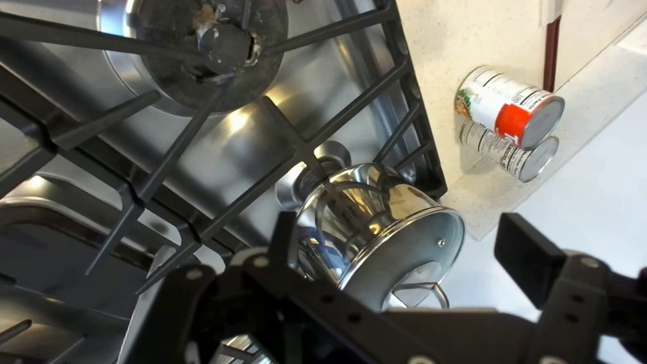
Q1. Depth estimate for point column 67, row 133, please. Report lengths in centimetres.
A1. 24.1 cm

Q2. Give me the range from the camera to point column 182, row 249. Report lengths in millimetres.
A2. 353 mm

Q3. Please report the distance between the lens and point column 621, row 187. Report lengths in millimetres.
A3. 543 mm

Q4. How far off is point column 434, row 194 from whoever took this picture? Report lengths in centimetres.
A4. 54.2 cm

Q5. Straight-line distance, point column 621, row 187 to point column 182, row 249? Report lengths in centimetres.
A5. 60.3 cm

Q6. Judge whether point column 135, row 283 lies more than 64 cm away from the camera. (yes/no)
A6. No

